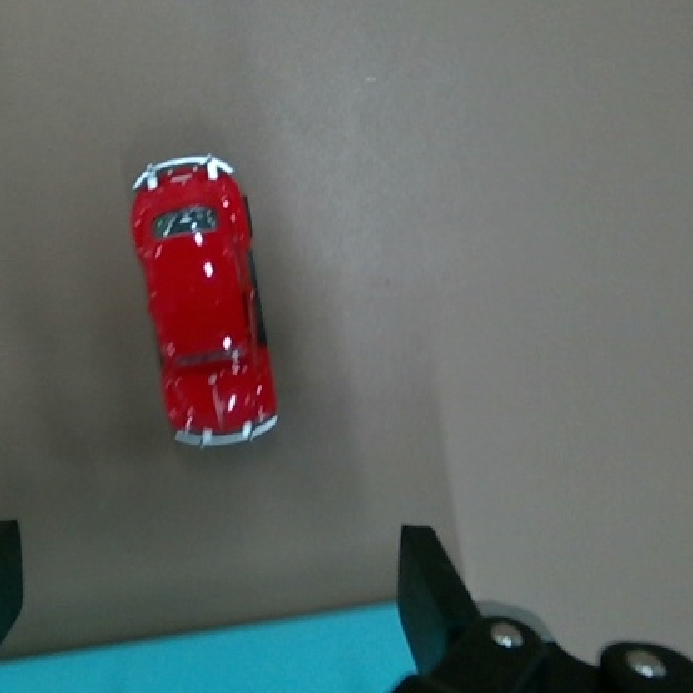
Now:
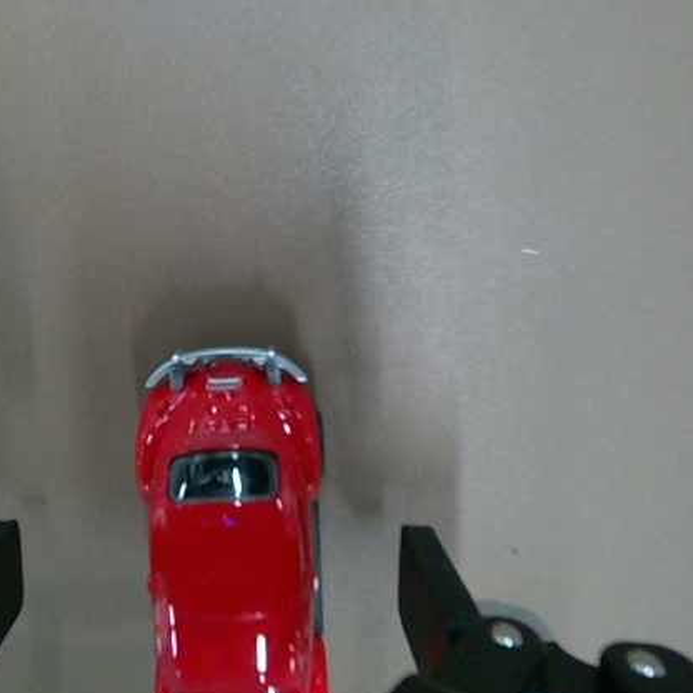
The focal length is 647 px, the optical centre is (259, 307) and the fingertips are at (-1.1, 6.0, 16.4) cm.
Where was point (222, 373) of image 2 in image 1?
[179, 173]
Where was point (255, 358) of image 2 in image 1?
[200, 163]
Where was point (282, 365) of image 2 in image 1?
[216, 164]
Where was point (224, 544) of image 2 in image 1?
[193, 260]
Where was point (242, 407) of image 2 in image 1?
[194, 186]
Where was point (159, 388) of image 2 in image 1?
[141, 187]
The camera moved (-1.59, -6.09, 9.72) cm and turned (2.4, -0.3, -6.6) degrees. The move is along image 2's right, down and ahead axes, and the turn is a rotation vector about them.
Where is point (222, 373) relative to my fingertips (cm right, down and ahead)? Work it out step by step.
Match in image 1: (179, 173)
Lens distortion: small
Without the rotation = (179, 173) rotated by (-2.4, 0.3, 6.6) degrees = (197, 193)
Shift in y = 193 - 373 = -180 px
Pixels from centre = 193 - 307 = -114 px
Depth = (focal length · move down - pixels from centre · move ahead) / shift = (647 · (-6.09) - (-114) · 9.72) / (-180) = (-3940.23 - (-1108.08)) / (-180) = -2832.15 / (-180) = 15.7 cm
Right of the camera = (x - centre x) · depth / focal length = (222 - 259) · 15.7 / 647 = -0.9 cm
Down from the camera = (y - centre y) · depth / focal length = (373 - 307) · 15.7 / 647 = 1.6 cm
Offset = (right, down, depth) - fingertips = (-0.9, 1.6, 15.7) - (-1.1, 6.0, 16.4) = (0.2, -4.4, -0.7) cm
Would the fingertips close on that exact spot? no
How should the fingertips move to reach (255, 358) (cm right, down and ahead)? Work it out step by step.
Match in image 1: (200, 163)
Lens distortion: small
Without the rotation = (200, 163) rotated by (-2.4, 0.3, 6.6) degrees = (219, 186)
Shift in y = 186 - 358 = -172 px
Pixels from centre = 186 - 307 = -121 px
Depth = (focal length · move down - pixels from centre · move ahead) / shift = (647 · (-6.09) - (-121) · 9.72) / (-172) = (-3940.23 - (-1176.12)) / (-172) = -2764.11 / (-172) = 16.1 cm
Right of the camera = (x - centre x) · depth / focal length = (255 - 259) · 16.1 / 647 = -0.1 cm
Down from the camera = (y - centre y) · depth / focal length = (358 - 307) · 16.1 / 647 = 1.3 cm
Offset = (right, down, depth) - fingertips = (-0.1, 1.3, 16.1) - (-1.1, 6.0, 16.4) = (1.0, -4.7, -0.3) cm
Would the fingertips close on that exact spot? no
